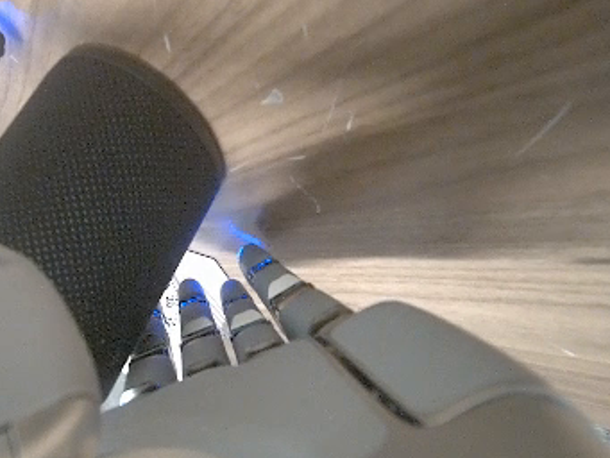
1. Could you tell me how far apart the wooden table near (487, 99) and the surface at (346, 226) really are? (Unit: centimeters) Leave out the unit.
6.9
2. What depth does the camera see the wooden table near (487, 99) at? (Unit: centimeters) Leave out the unit.
10.3
3. Checking: how far is the surface at (179, 140) from the surface at (559, 228)? (Unit: centimeters) Leave out the unit.
10.8
4. what is distance of the surface at (519, 269) to the camera
(Unit: centimeters) Leave out the unit.
14.5
5. Out of the surface at (559, 228) and the surface at (346, 226), which one is the farther away?
surface at (346, 226)
